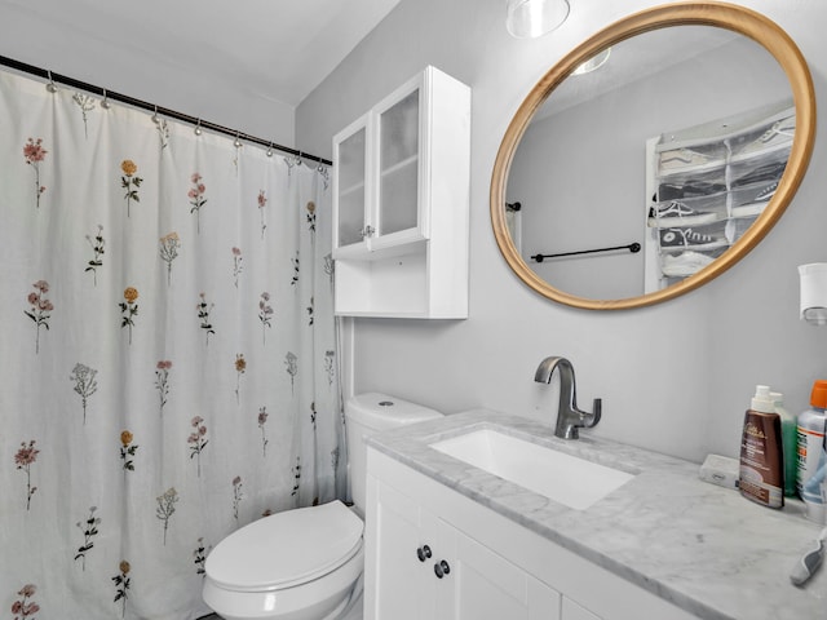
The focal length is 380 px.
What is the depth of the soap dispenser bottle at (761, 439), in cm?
61.1
